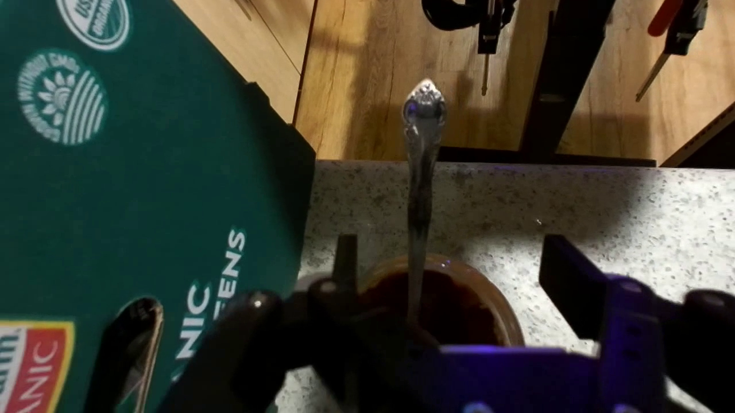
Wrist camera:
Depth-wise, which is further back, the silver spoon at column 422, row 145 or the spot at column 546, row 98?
The spot at column 546, row 98
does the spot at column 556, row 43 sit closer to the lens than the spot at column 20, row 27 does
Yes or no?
No
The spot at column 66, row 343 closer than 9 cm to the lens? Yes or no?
No
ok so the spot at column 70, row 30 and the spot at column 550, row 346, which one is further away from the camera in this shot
The spot at column 550, row 346
